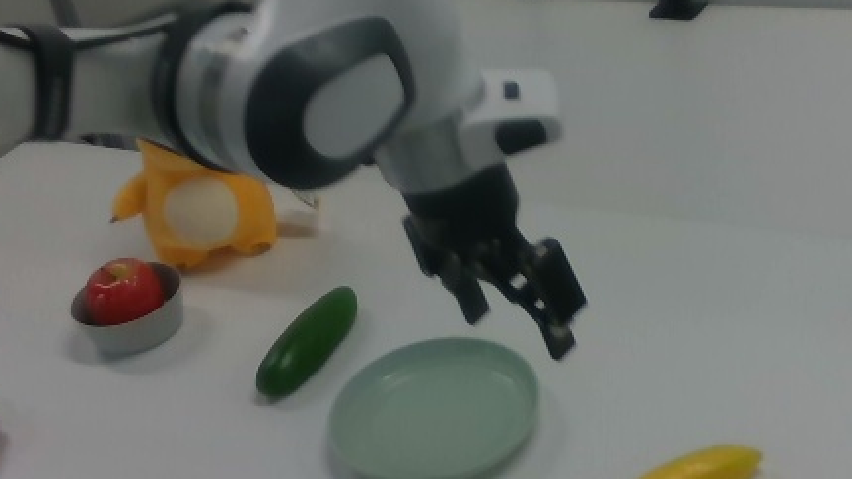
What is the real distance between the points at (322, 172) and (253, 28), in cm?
8.9
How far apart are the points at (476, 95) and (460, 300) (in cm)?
20.7
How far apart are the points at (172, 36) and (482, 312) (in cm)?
33.2
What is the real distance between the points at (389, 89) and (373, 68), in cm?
1.8
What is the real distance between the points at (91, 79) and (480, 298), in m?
0.347
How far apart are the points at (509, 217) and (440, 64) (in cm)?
12.9
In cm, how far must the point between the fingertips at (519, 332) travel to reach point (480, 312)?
4.4
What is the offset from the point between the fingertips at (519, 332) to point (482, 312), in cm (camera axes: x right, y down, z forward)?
-2.9, -1.3, 3.0
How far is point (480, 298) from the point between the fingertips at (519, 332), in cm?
4.6
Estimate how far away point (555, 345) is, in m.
0.856
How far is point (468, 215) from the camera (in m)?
0.789
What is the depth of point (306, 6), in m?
0.666
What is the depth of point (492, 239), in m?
0.805
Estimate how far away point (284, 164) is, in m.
0.667
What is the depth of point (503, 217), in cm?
80.4
